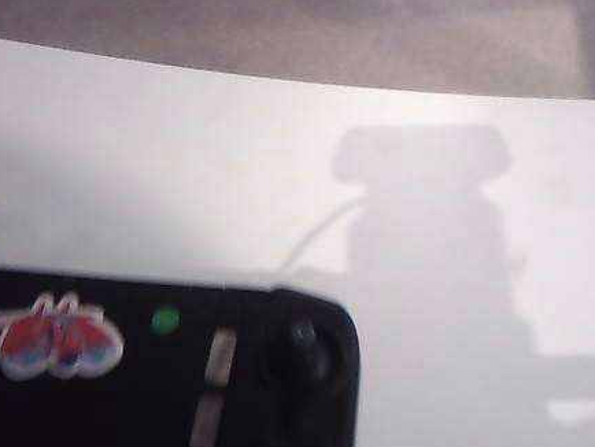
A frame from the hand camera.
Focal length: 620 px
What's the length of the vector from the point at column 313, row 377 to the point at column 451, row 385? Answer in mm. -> approximately 71 mm
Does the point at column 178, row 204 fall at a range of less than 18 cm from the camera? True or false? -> false
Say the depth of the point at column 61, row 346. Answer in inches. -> approximately 9.2 in
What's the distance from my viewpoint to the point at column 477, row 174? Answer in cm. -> approximately 31.8 cm
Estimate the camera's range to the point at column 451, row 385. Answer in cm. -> approximately 24.9 cm
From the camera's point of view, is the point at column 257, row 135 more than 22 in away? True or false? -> false
